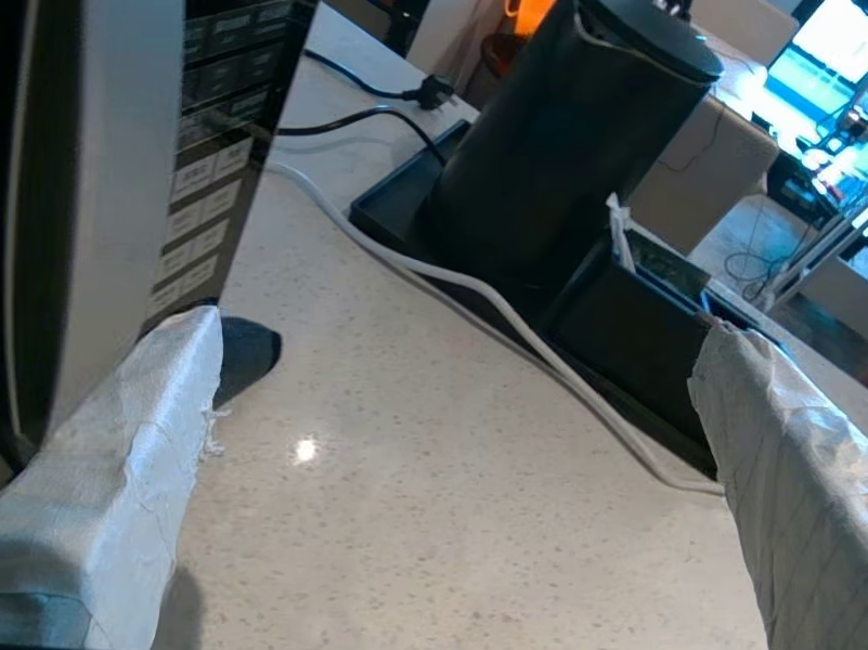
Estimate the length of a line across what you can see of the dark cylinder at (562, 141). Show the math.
Actual size ≈ 11.4 cm
Edges: (496, 95), (632, 189)
Size in the image = sqrt((632 - 496)^2 + (189 - 95)^2) = 165 px
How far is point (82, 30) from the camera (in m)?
0.139
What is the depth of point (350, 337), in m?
0.465
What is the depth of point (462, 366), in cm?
49.1
